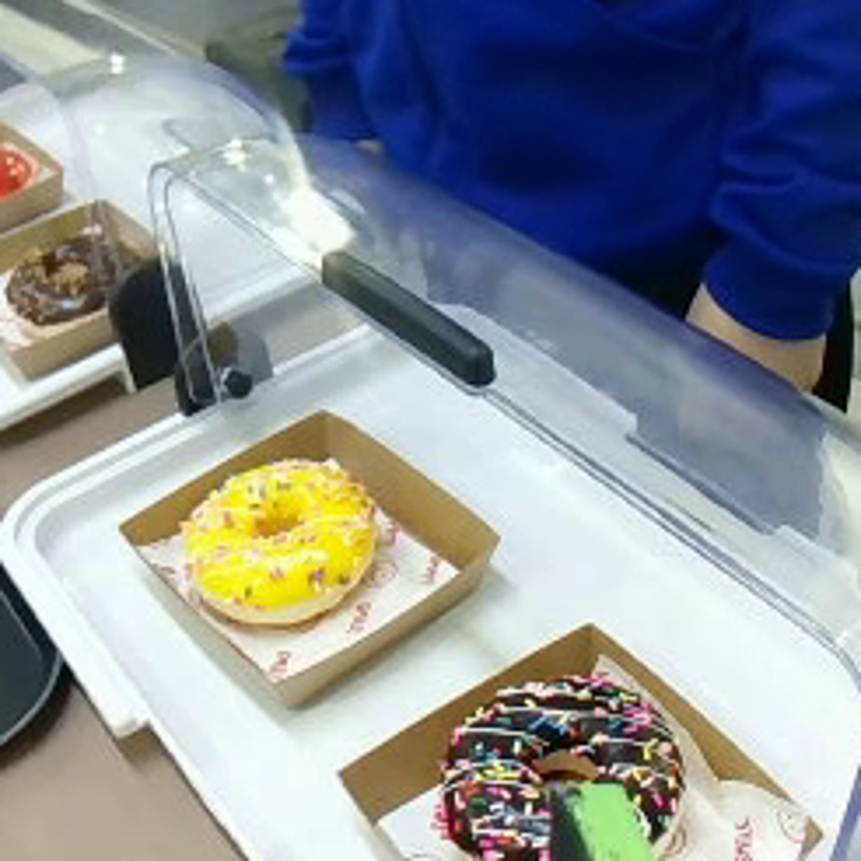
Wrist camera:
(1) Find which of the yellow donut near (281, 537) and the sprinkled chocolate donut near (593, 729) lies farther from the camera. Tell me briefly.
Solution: The yellow donut lies farther out.
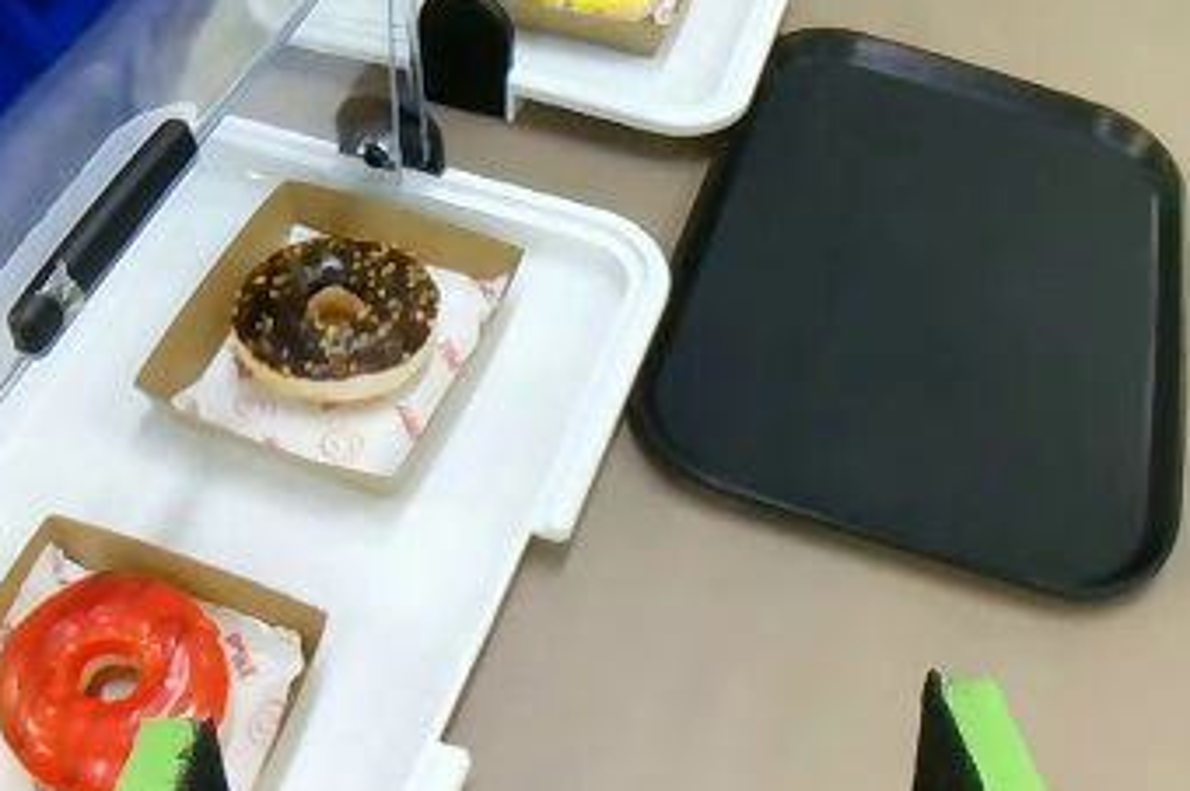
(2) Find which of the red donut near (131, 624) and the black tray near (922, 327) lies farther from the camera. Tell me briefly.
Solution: The black tray lies farther out.
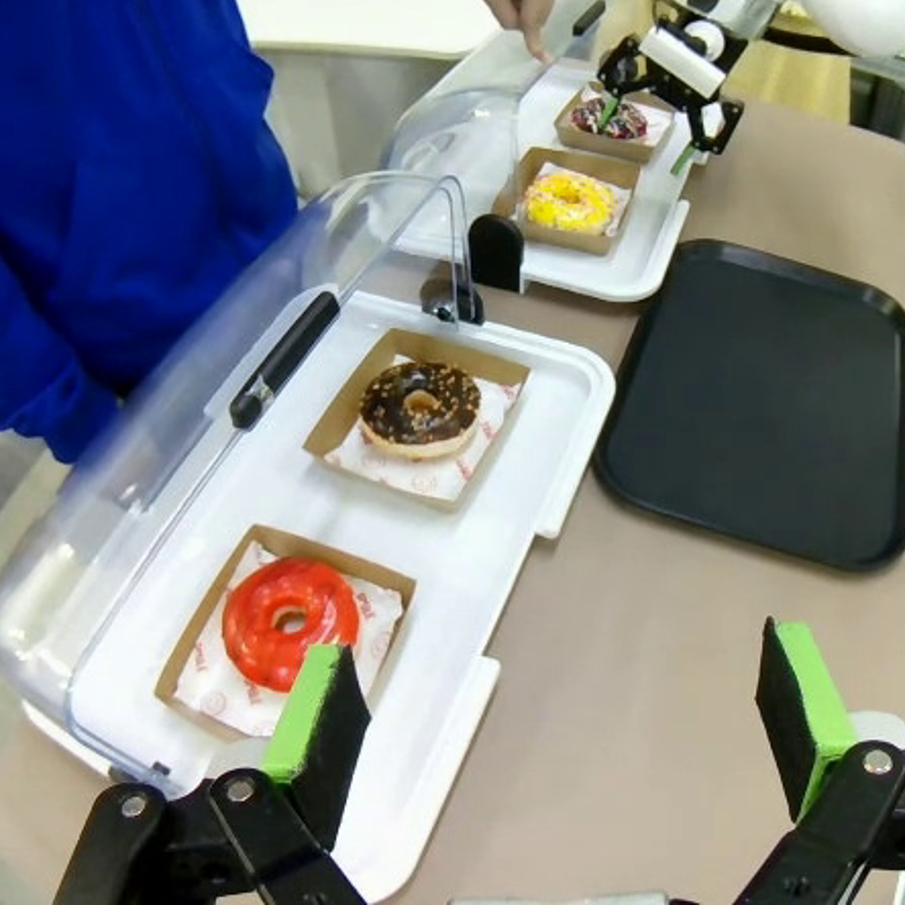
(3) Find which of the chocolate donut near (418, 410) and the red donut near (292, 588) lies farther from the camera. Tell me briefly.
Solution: The chocolate donut lies farther out.
